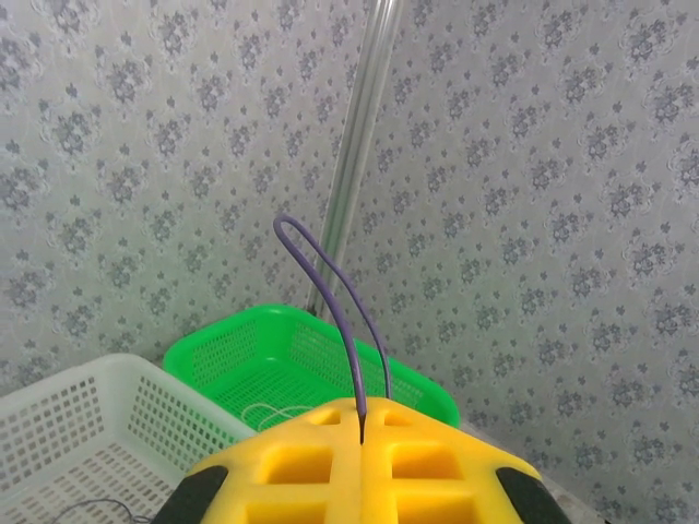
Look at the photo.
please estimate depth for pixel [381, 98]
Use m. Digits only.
0.808
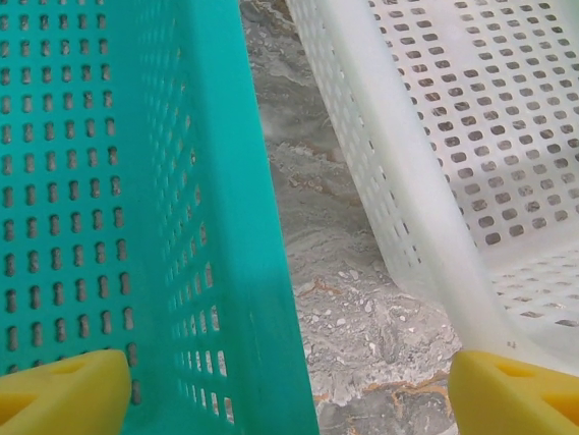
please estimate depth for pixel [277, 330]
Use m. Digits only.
0.078
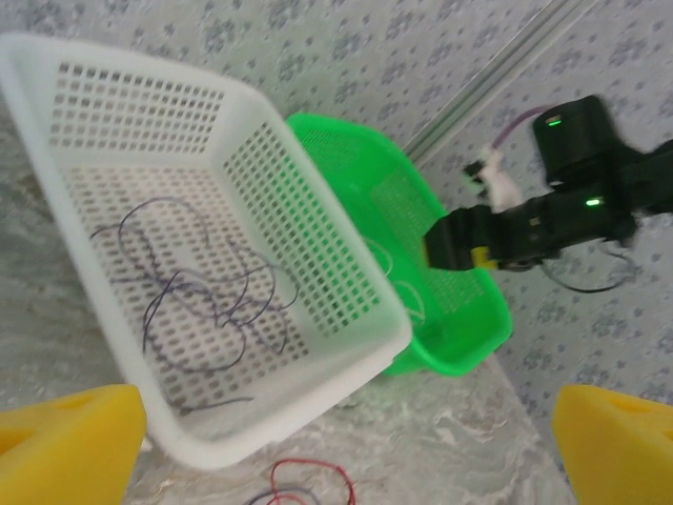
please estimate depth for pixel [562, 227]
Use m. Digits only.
0.380
